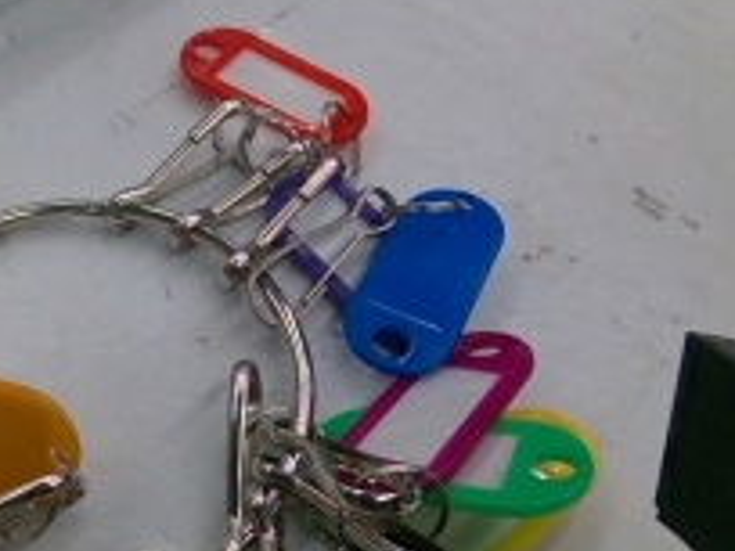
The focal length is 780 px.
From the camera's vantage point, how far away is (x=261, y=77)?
19.0cm

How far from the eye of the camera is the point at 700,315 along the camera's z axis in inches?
7.05

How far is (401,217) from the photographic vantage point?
168 millimetres

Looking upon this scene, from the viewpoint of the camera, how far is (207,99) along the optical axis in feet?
0.608

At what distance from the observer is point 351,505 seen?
0.120 meters

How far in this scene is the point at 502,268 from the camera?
17.5cm

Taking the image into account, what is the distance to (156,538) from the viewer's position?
0.128 m

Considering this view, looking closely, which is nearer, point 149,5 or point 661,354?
point 661,354

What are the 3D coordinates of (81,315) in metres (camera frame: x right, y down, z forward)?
(-0.057, 0.008, 0.148)

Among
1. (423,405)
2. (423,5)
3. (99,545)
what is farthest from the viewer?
(423,5)

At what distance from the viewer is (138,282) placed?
0.155 metres

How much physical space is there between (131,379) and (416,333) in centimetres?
5.5

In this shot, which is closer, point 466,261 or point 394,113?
point 466,261

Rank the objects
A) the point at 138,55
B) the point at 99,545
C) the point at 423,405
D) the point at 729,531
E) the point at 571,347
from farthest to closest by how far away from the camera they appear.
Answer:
the point at 138,55
the point at 571,347
the point at 423,405
the point at 99,545
the point at 729,531

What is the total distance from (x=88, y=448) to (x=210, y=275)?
0.144 ft

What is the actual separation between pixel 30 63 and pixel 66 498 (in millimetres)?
111

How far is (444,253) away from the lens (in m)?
0.163

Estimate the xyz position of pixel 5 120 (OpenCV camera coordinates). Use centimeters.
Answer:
(-8.3, -3.6, 17.0)

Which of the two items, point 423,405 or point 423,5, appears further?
point 423,5

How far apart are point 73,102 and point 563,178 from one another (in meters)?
0.115

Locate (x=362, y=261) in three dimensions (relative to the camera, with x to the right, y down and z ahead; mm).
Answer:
(-2, -3, 167)

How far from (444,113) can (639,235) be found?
5.3 cm

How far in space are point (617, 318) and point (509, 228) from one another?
29mm
